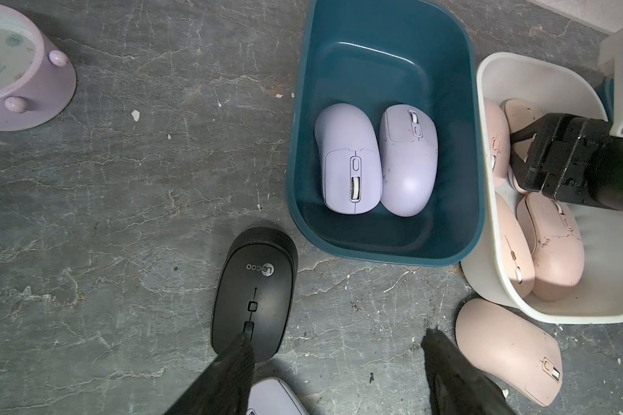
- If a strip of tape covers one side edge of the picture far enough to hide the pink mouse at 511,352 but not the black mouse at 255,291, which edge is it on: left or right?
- right
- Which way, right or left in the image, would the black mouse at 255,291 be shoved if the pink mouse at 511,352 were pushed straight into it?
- left
